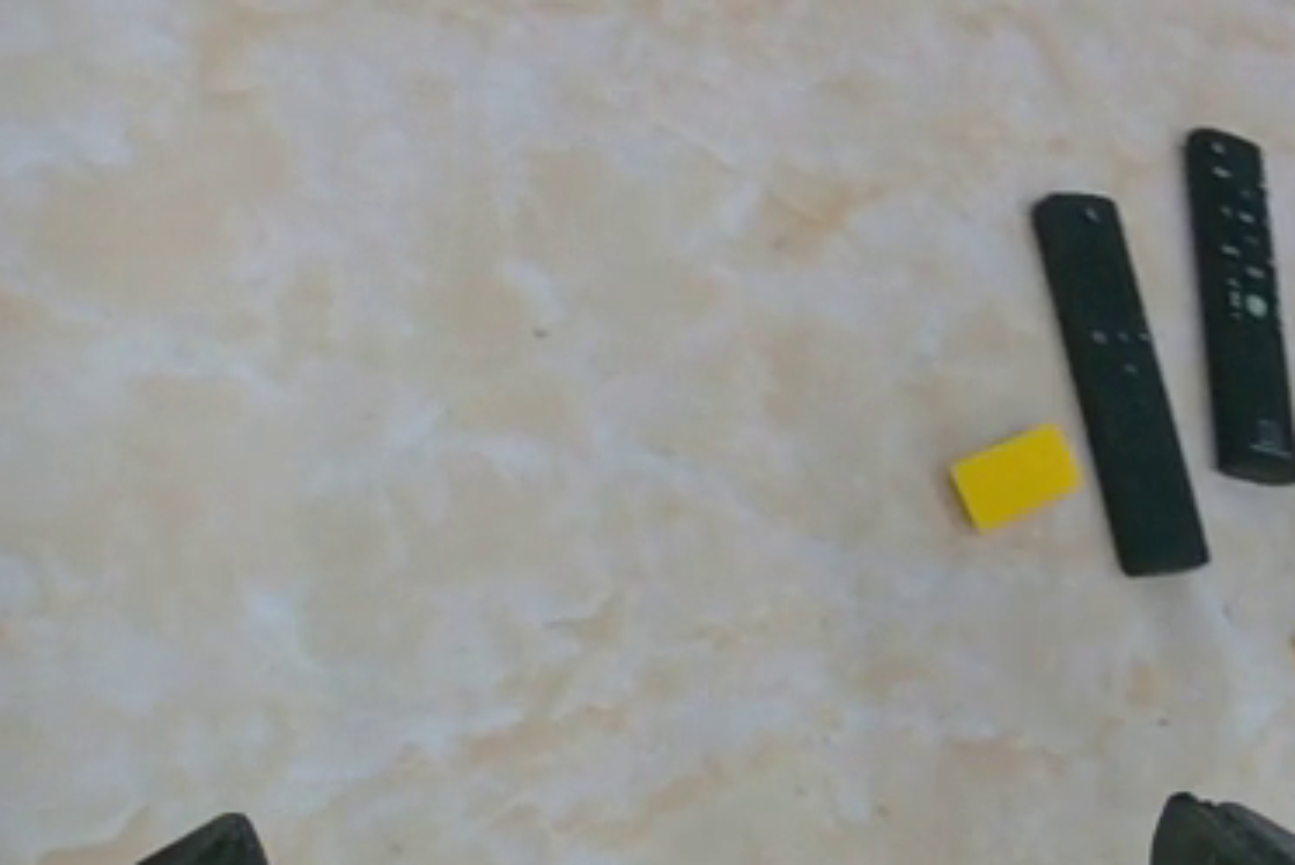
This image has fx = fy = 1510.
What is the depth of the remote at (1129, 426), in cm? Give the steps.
Real size ≈ 15.0 cm
Opposite edges: (1067, 196), (1168, 571)
Apparent size = √((1168 − 1067)² + (571 − 196)²) = 388 px
Depth = focal length × real size / apparent size = 1510 × 15.0 / 388 = 58.4 cm
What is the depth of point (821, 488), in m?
0.501
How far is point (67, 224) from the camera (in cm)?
40.4
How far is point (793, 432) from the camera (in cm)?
50.1
